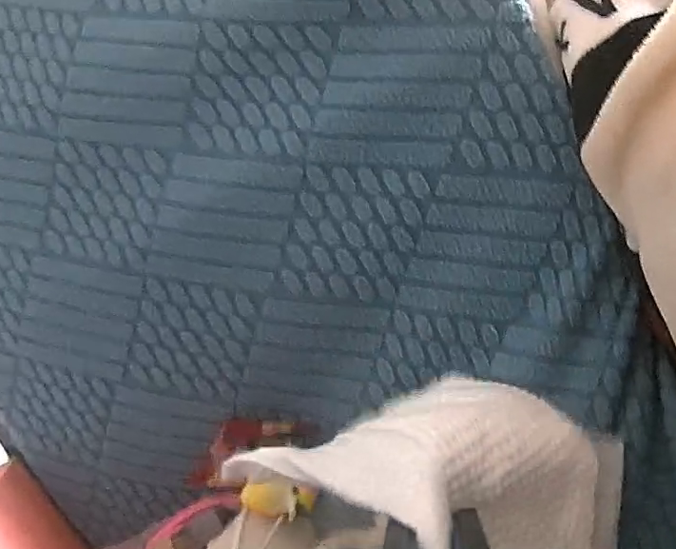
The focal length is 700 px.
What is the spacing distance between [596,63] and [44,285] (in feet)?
0.970

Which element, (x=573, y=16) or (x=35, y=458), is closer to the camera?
(x=573, y=16)

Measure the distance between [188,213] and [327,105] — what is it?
8.6 centimetres

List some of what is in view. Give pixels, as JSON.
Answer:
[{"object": "white cloth", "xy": [473, 463]}]

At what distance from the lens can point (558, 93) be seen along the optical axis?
0.982 ft

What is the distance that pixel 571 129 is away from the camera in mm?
303

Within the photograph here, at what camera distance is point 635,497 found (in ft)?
0.924

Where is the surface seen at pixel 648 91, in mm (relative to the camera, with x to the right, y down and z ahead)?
(102, -64, 214)

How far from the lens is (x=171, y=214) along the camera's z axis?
0.339 meters

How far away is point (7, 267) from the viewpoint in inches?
14.18

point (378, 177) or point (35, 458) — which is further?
point (35, 458)

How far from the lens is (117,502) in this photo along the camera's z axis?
15.76 inches

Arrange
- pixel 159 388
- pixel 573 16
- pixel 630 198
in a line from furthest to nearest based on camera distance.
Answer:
pixel 159 388, pixel 573 16, pixel 630 198

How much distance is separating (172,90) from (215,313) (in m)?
0.113

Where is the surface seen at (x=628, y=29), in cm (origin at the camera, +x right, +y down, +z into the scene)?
(11.7, -10.5, 26.1)

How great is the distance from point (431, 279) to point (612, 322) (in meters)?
0.090

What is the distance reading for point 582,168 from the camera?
0.308 m

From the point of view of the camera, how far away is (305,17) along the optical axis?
0.990 ft
